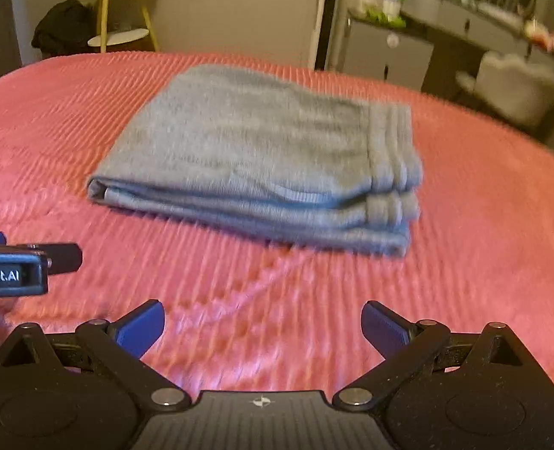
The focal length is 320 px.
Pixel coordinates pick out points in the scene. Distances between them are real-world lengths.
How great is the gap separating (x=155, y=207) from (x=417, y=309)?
0.848 feet

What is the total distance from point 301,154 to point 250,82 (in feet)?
0.53

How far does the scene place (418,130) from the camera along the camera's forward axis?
49.0 centimetres

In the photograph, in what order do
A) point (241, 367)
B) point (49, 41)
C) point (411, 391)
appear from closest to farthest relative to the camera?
point (411, 391) → point (241, 367) → point (49, 41)

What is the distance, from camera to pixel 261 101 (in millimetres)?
382

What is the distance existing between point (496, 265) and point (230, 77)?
1.366 ft

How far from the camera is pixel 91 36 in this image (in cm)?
145.9

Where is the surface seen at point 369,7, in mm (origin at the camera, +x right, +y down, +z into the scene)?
(496, -1135, 1331)

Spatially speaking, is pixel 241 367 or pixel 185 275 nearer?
pixel 241 367

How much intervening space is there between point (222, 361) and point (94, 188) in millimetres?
213

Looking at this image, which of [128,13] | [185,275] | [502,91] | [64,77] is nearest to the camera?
[185,275]

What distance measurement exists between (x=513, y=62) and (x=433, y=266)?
1284 mm

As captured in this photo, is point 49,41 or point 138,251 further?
point 49,41

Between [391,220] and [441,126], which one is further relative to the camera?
[441,126]

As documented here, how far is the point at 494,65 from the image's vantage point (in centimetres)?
100.6

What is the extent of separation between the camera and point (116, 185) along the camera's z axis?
0.907 feet

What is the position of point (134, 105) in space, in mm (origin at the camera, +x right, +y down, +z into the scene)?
(-225, -192, 446)

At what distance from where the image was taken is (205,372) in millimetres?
208

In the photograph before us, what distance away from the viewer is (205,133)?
1.118 feet

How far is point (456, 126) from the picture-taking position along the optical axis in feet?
1.75

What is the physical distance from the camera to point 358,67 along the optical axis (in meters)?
1.34

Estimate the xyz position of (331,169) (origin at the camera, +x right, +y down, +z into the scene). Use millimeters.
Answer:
(51, -52, 288)

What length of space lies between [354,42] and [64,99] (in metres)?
1.25
